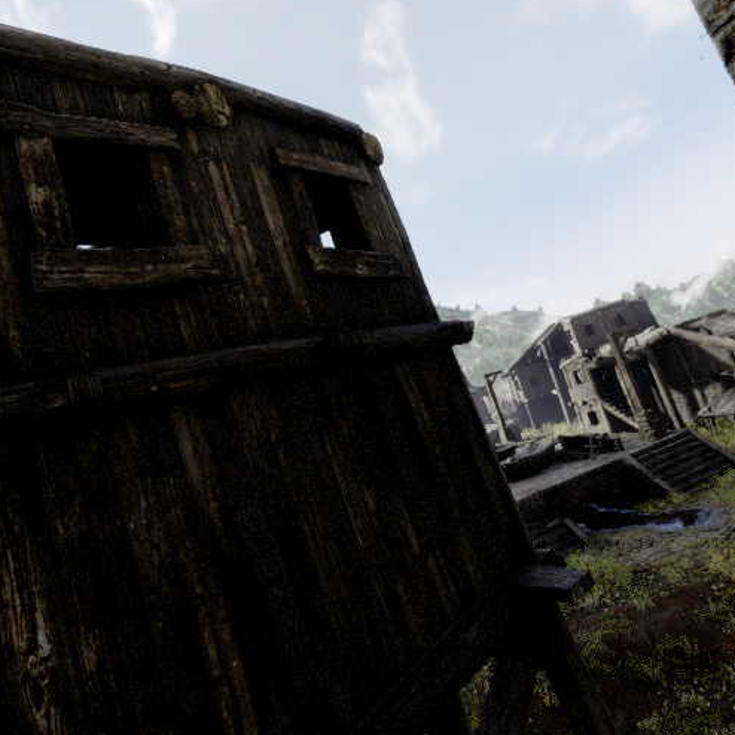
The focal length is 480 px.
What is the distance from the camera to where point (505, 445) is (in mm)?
24591

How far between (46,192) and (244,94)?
96.2 inches

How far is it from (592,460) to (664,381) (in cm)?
1049

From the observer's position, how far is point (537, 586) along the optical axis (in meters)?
4.94

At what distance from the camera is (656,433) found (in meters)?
21.4

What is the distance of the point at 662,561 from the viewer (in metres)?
13.8

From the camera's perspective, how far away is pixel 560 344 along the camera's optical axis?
151 ft

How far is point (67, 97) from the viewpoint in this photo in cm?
341

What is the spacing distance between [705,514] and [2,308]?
63.6 ft

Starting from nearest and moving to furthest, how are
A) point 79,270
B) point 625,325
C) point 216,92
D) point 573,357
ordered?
point 79,270, point 216,92, point 573,357, point 625,325

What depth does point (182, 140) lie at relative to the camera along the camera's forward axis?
4003 millimetres

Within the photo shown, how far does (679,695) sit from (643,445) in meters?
13.1

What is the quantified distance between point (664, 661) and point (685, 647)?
0.55m

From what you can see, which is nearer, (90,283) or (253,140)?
(90,283)

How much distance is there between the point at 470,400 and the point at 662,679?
837 centimetres

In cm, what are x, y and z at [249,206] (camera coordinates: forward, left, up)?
(431, 113, 154)

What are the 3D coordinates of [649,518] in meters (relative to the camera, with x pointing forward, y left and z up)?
(17.34, -9.39, -4.98)

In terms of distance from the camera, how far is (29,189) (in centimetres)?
297

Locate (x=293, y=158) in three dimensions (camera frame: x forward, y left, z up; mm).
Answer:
(4764, 781, 2193)

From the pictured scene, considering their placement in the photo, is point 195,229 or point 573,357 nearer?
point 195,229

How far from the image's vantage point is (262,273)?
4.17 m

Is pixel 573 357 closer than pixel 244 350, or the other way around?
pixel 244 350

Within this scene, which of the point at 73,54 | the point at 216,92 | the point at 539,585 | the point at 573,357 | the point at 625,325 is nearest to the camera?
the point at 73,54
